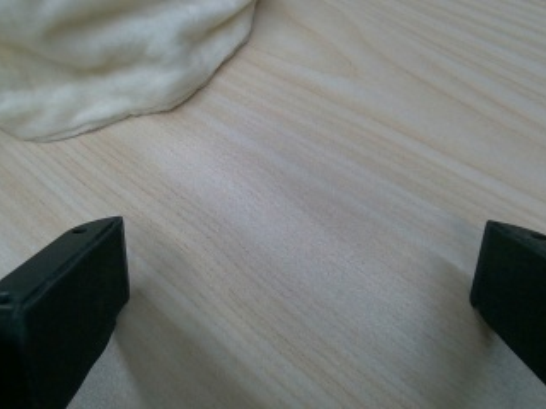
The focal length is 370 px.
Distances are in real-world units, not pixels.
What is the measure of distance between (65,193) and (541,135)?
0.514 feet

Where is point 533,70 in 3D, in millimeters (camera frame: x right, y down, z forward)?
(97, -50, 140)

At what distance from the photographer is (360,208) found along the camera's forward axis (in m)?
0.113

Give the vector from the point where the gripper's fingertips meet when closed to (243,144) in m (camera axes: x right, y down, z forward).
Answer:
(-0.015, -0.027, 0.011)

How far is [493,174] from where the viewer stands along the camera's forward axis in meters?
0.119

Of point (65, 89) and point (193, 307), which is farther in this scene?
point (65, 89)

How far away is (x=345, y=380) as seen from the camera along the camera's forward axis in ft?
0.299

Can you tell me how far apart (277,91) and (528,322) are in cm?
10.1

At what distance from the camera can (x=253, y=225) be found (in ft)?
0.360

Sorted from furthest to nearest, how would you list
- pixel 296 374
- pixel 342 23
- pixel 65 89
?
pixel 342 23 → pixel 65 89 → pixel 296 374

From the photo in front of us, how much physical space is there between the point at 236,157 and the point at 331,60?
56 millimetres

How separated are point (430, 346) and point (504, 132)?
0.257 feet

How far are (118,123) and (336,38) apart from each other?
0.294 feet

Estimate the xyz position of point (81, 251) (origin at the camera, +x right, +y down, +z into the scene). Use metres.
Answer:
(-0.035, 0.008, 0.066)

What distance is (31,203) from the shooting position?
11.2 cm

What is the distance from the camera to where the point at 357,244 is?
107 millimetres

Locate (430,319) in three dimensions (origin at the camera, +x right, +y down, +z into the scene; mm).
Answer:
(41, 30, 98)

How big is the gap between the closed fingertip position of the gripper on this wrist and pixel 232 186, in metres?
0.022

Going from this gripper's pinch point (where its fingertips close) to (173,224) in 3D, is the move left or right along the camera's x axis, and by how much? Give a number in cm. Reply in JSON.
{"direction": "left", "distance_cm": 3.5}

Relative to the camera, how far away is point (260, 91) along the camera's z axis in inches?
5.27

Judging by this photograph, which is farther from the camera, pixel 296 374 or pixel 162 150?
pixel 162 150

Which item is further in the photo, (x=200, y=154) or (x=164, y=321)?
(x=200, y=154)

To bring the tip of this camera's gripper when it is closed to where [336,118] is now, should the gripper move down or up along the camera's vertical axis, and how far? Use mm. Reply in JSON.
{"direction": "up", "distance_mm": 36}

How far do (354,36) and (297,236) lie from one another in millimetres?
89

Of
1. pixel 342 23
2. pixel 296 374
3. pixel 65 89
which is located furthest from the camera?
pixel 342 23

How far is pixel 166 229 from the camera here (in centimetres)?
10.9

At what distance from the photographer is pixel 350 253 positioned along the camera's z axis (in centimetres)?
10.6
